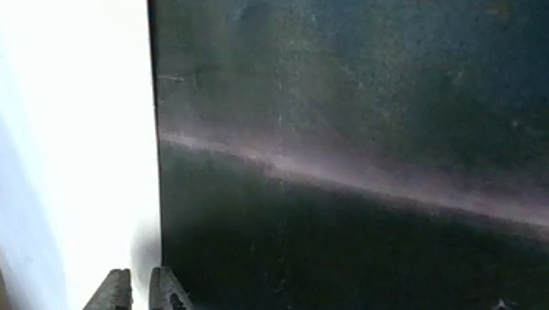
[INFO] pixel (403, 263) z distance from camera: 10 cm
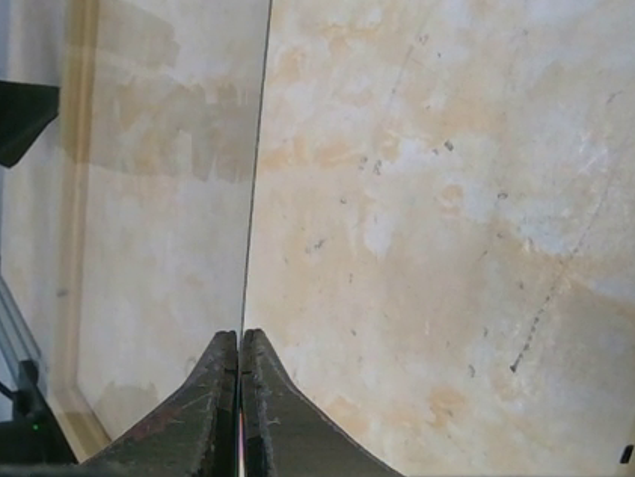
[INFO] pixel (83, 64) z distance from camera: 42 cm
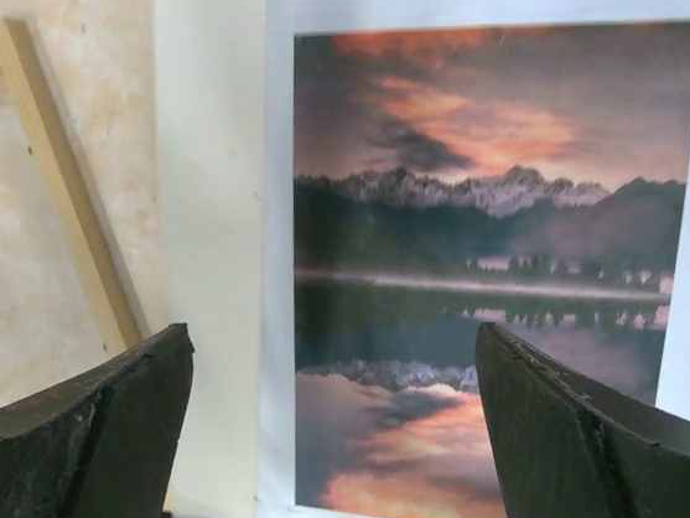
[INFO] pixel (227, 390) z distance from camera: 34 cm
